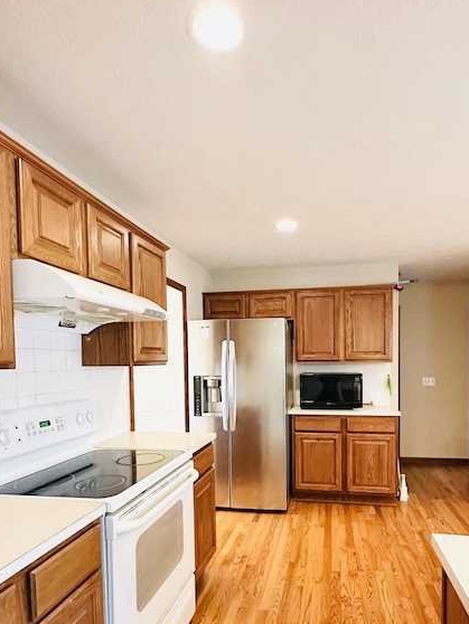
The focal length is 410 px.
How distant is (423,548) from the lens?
267 centimetres

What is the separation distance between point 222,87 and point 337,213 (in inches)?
56.9

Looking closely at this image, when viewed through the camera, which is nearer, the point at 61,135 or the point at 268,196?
the point at 61,135

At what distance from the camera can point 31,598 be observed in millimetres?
1001

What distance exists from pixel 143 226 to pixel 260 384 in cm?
160

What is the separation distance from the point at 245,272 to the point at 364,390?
1795 millimetres

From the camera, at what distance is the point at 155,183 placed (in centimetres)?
248

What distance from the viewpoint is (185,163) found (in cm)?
223

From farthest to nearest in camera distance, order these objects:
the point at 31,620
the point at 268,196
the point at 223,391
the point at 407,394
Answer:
the point at 407,394 > the point at 223,391 > the point at 268,196 > the point at 31,620

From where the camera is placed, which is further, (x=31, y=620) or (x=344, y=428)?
(x=344, y=428)

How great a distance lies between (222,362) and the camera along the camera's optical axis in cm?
371

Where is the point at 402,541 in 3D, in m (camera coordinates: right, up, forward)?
(1.27, -1.74, 2.80)

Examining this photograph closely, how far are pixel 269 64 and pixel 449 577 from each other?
1632 mm

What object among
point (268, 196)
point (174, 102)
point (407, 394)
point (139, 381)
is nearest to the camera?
point (174, 102)

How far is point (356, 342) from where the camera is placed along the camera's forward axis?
4008 millimetres

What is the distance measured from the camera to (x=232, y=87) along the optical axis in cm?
162

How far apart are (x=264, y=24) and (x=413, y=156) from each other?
1101 mm

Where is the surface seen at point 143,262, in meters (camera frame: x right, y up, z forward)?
(-0.52, 0.27, 2.52)

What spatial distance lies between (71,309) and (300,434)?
2.64 metres

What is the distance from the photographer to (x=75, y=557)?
117 centimetres

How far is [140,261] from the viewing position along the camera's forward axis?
8.10ft

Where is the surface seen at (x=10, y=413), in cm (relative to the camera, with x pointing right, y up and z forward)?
(-91, -43, 170)

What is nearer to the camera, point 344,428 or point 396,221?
point 396,221
